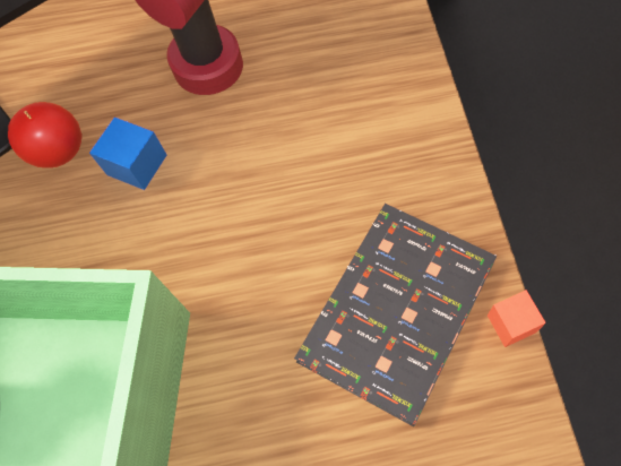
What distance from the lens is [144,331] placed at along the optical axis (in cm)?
50.5

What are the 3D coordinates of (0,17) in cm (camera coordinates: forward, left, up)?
(69.3, 33.1, 23.2)

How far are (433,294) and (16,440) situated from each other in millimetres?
409

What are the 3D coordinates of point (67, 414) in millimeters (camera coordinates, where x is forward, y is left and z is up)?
(594, 224, -169)

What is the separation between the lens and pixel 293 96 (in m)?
0.723

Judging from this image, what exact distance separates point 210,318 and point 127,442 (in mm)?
167

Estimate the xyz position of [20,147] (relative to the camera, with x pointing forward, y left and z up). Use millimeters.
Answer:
(662, 296, 88)

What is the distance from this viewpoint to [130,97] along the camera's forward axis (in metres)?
0.742

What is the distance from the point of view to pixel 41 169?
28.02 inches

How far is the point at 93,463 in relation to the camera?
57.3 centimetres

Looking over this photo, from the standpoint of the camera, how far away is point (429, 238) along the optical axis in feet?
2.023

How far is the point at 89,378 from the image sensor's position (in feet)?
1.987

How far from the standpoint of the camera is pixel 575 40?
1661 mm

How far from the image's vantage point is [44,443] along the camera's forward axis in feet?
1.918
